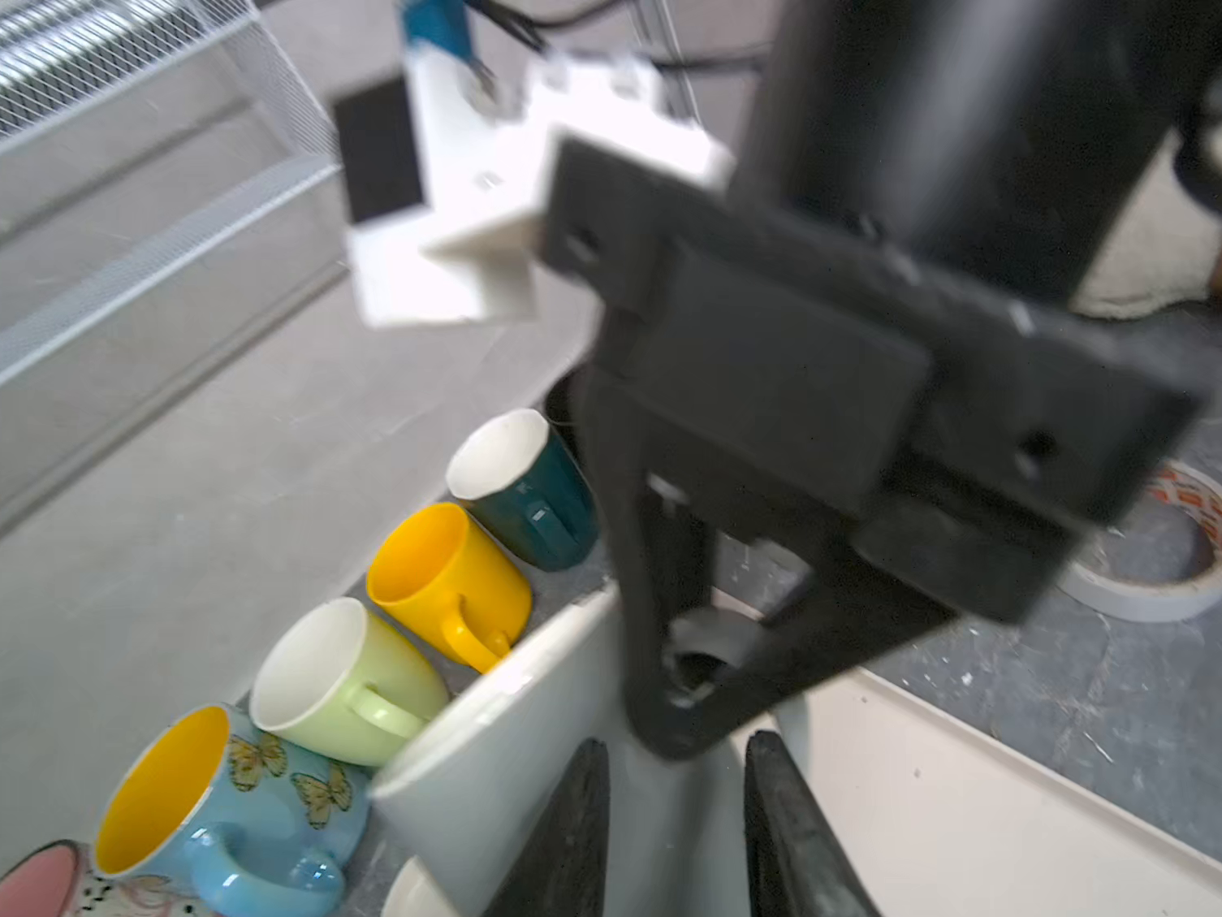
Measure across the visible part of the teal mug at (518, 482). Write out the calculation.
True size ≈ 12.8 cm
Edge pixels: (477, 430), (581, 560)
Apparent size = sqrt((581 - 477)^2 + (560 - 430)^2) = 166 px
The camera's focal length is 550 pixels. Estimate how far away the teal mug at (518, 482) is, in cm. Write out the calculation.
Distance = focal length * true size / apparent size = 550 * 12.8 / 166 = 42.4 cm
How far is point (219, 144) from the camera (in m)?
0.438
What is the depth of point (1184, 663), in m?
0.266
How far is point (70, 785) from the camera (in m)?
0.463
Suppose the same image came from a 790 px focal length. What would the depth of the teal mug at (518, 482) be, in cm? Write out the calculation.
Distance = focal length * true size / apparent size = 790 * 12.8 / 166 = 60.9 cm
